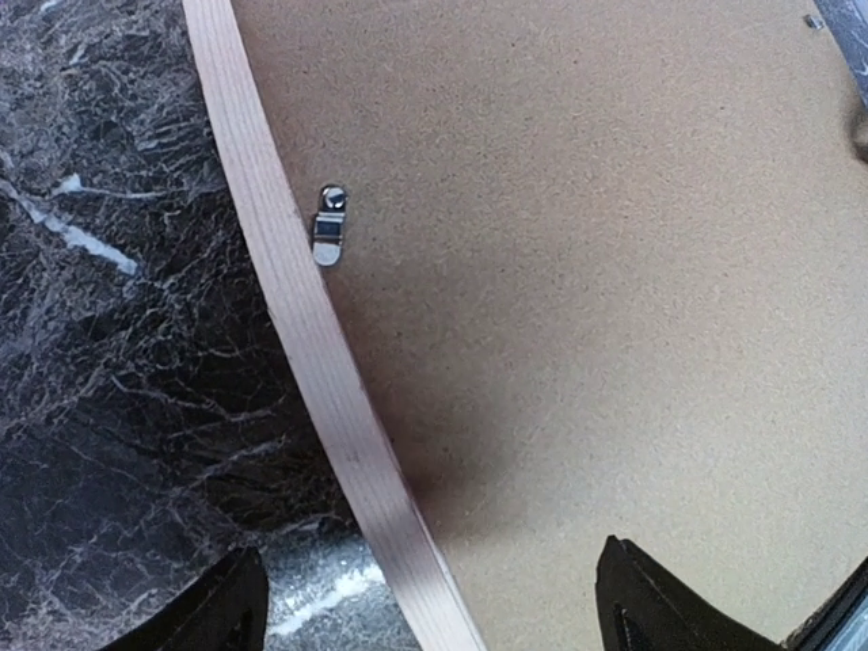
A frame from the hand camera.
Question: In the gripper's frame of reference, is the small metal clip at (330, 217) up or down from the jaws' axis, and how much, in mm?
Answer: Move 63 millimeters up.

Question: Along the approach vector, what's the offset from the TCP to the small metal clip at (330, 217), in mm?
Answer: It's 70 millimeters.

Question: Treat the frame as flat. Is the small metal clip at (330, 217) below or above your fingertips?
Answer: The small metal clip at (330, 217) appears above the fingertips in the frame.

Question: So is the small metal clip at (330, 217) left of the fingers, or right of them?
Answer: That's left.

